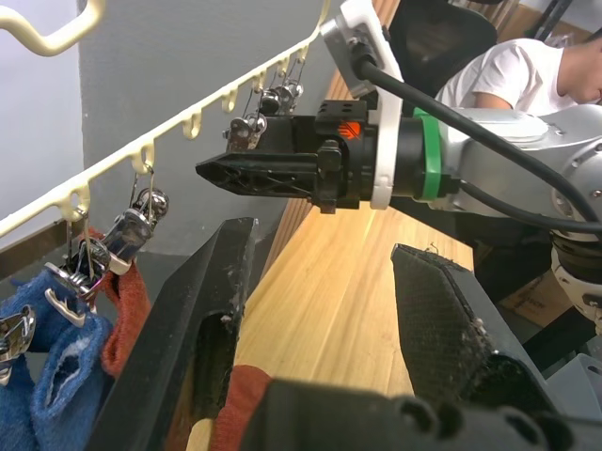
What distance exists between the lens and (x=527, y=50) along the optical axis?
2.888 ft

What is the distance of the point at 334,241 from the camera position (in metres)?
0.57

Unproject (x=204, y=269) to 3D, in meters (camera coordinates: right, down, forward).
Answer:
(-0.019, 0.008, 0.073)

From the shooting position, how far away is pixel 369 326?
1.472 feet

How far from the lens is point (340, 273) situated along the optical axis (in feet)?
1.69

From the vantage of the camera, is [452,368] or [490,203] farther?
[490,203]

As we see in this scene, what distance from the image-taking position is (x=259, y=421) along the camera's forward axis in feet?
0.16

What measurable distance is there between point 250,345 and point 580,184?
331 mm

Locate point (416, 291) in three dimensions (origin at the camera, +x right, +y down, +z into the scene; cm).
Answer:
(2.7, 1.6, 8.9)

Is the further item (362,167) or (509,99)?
(509,99)

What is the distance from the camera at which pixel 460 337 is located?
0.07 m

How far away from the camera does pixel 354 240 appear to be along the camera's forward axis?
1.909ft

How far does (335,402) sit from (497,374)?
33 mm

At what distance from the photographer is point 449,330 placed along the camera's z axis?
0.07 m

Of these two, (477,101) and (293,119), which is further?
(477,101)
